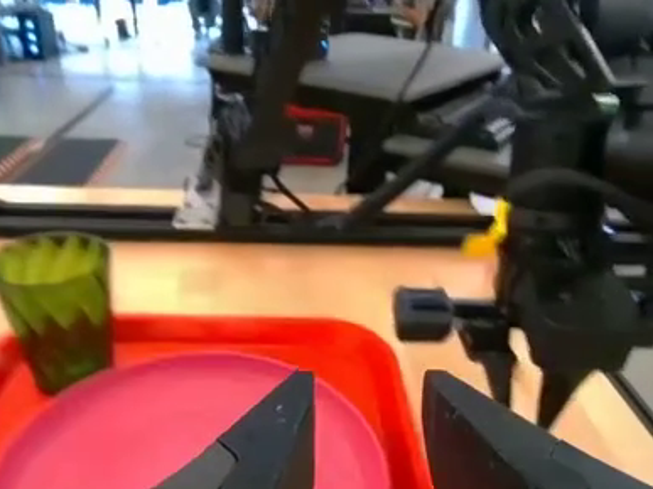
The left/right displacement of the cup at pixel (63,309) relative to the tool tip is 7.7 inches left.
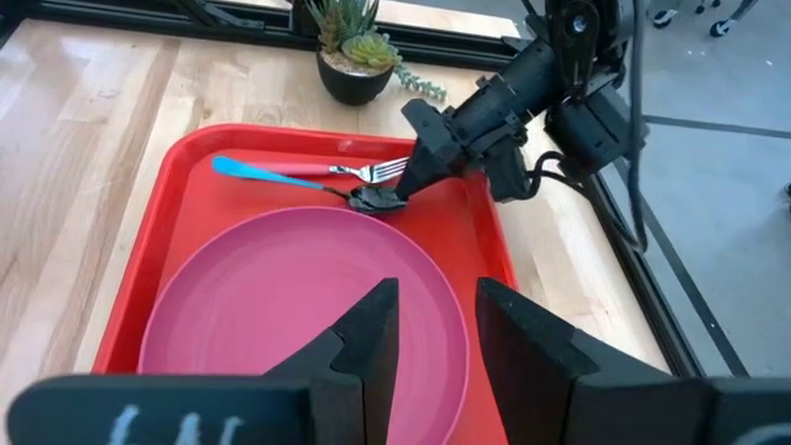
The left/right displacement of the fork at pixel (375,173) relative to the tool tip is 1.5 inches left.
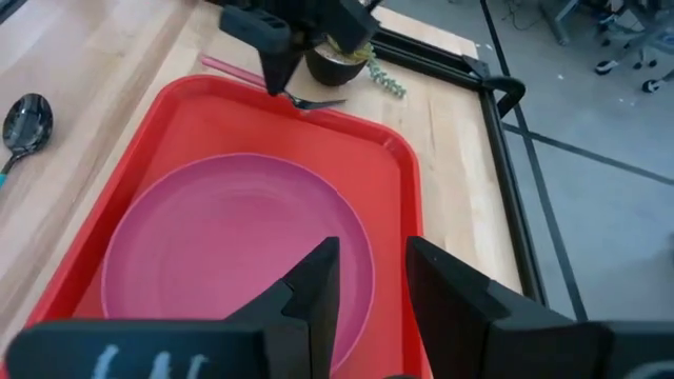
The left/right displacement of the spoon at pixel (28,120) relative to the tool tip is 12.7 inches left.
